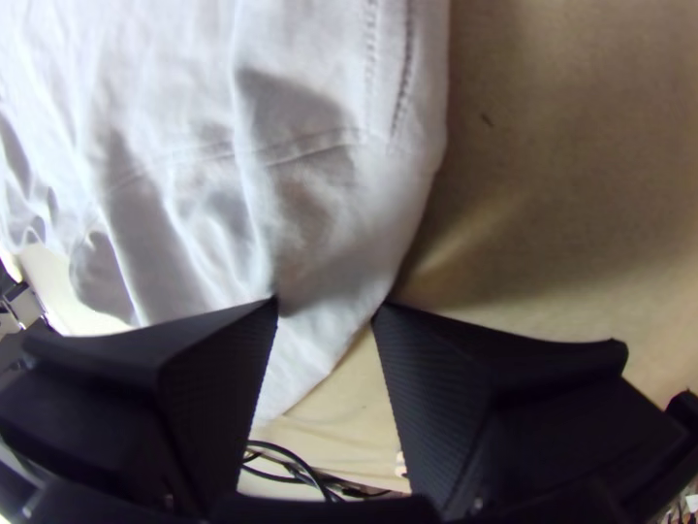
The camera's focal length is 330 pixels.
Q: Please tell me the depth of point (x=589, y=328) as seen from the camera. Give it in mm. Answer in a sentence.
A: From the lens, point (x=589, y=328) is about 96 millimetres away.
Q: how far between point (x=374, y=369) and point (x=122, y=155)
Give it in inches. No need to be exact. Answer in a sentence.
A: In the real scene, point (x=374, y=369) and point (x=122, y=155) are separated by 6 inches, point to point.
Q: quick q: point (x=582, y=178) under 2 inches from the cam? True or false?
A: False
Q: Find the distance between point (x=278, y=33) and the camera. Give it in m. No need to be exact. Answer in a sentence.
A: The z-distance from the camera to point (x=278, y=33) is 0.06 metres.
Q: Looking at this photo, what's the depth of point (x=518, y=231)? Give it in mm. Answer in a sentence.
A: Point (x=518, y=231) sits 86 millimetres from the camera.
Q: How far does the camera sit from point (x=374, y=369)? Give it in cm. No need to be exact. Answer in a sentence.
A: From the viewpoint of this photo, point (x=374, y=369) is 14 centimetres away.
